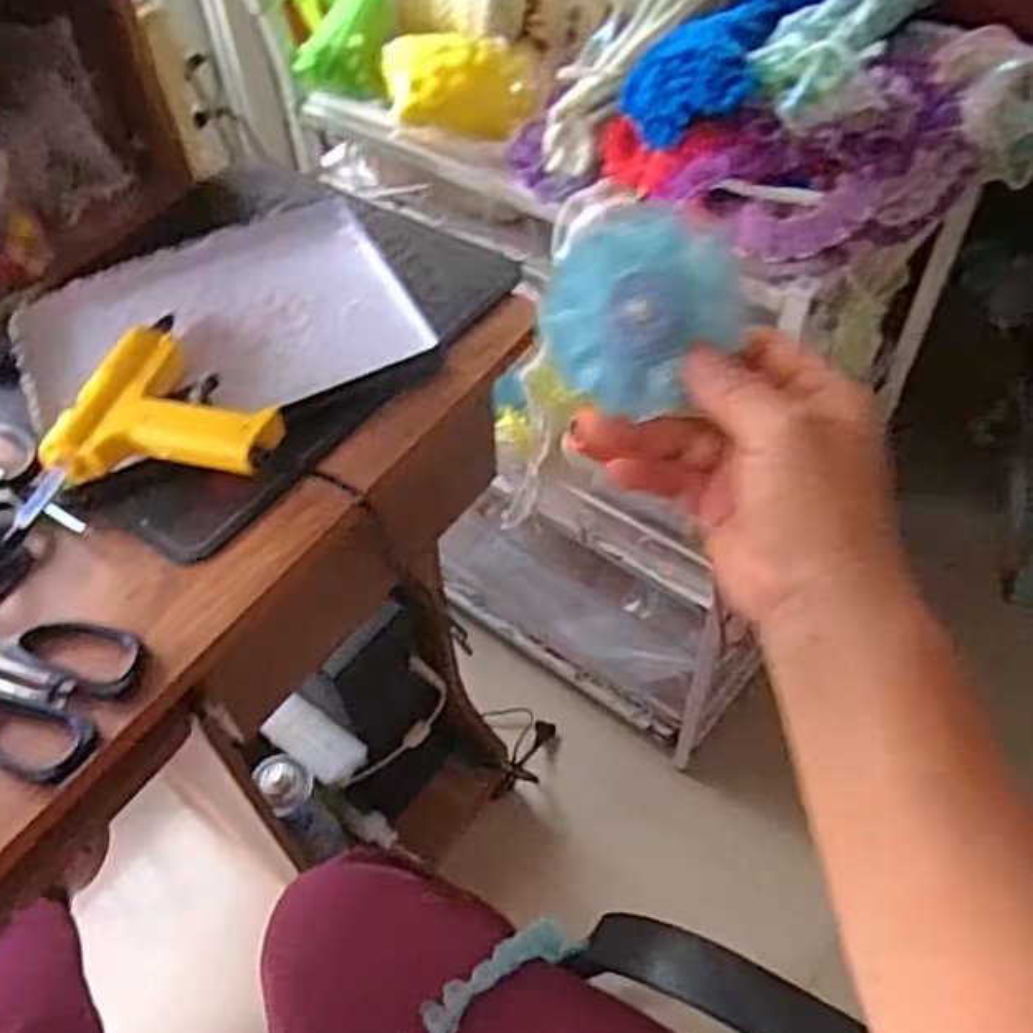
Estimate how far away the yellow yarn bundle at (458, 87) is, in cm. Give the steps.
Endpoints: (380, 70), (536, 93)
Actual size ≈ 11.8 cm
Size in pixels = √((536 - 380)² + (93 - 70)²) = 158 px
Focal length ≈ 930 px
Depth = focal length · actual size / size in pixels = 930 · 11.8 / 158 = 69.5 cm
